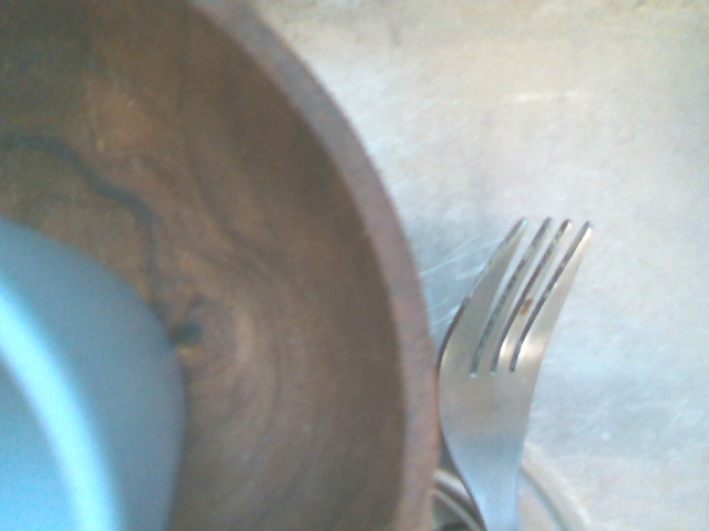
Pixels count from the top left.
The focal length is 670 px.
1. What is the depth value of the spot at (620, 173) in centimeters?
18.2 cm
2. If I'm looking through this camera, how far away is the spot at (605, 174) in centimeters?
18.2 cm
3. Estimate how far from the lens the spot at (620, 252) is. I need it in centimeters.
18.2 cm
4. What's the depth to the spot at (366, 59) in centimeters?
18.1 cm
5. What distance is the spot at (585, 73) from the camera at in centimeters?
18.2 cm
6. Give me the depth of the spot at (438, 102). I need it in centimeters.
18.1 cm
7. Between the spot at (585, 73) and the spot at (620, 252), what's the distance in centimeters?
4.9 cm
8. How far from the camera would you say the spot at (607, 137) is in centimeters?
18.2 cm
